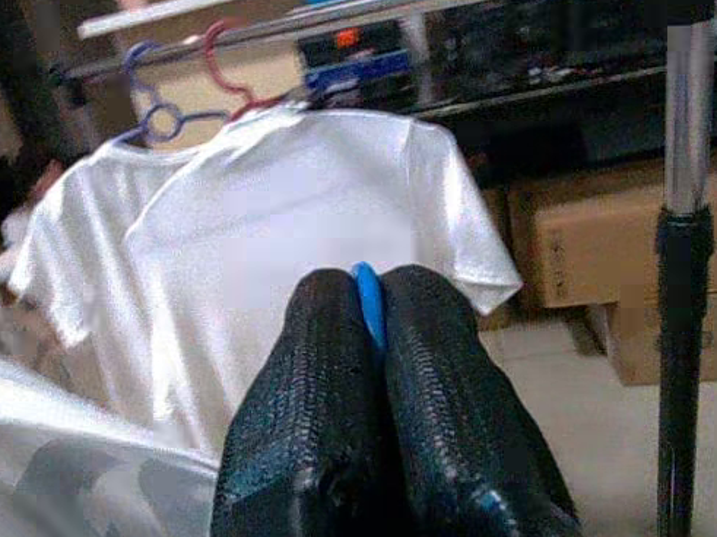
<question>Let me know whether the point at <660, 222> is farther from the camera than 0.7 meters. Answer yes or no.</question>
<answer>no</answer>
